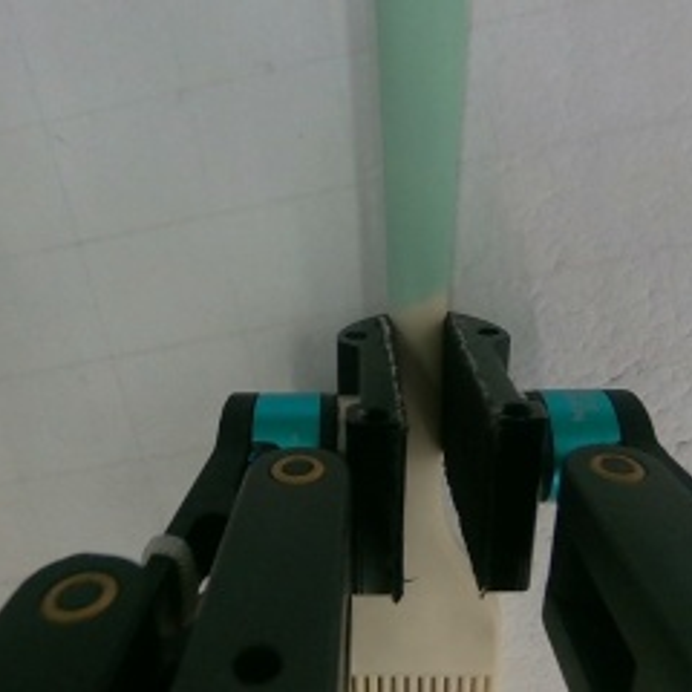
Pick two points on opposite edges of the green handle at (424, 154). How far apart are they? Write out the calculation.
Actual size ≈ 1.2 cm
Endpoints: (384, 154), (459, 154)
Apparent size = 459 − 384 = 75 px
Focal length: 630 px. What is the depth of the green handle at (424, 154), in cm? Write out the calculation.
Distance = focal length × actual size ÷ apparent size = 630 × 1.2 ÷ 75 = 10.1 cm
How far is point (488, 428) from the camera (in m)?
0.067
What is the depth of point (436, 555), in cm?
9.9
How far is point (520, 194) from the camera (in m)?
0.100
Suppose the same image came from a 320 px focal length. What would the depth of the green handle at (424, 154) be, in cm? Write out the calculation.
Distance = focal length × actual size ÷ apparent size = 320 × 1.2 ÷ 75 = 5.1 cm
